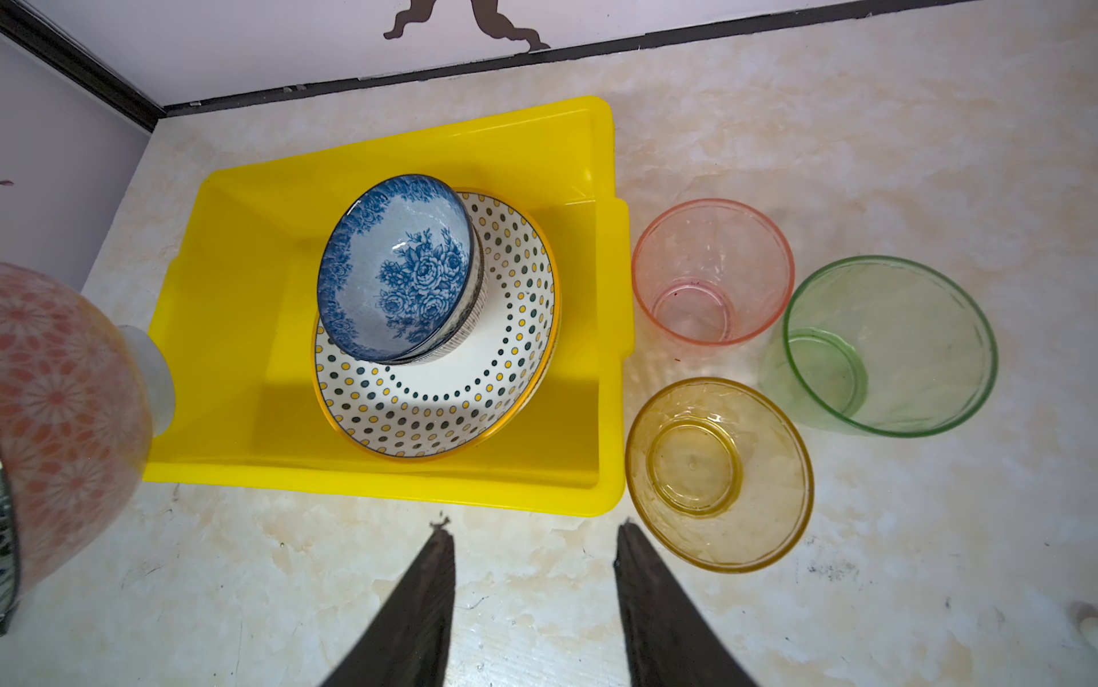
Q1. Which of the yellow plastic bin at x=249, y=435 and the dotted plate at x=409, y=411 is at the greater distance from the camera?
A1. yellow plastic bin

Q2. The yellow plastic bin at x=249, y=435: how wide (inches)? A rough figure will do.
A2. 9

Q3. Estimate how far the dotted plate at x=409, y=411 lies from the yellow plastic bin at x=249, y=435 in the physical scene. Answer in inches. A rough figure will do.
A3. 7

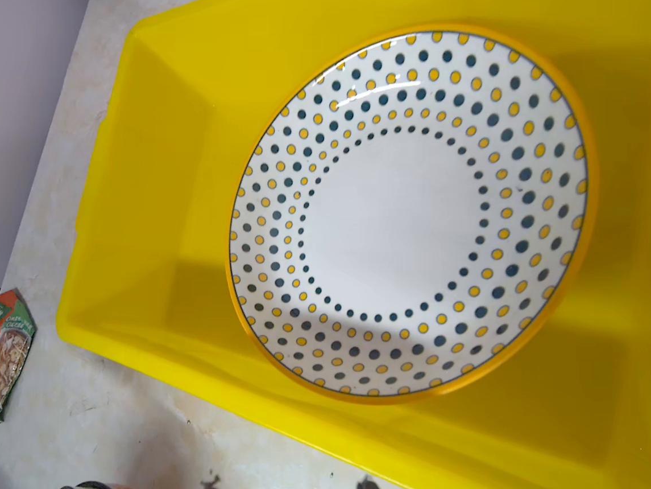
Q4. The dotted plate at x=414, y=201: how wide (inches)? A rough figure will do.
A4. 8

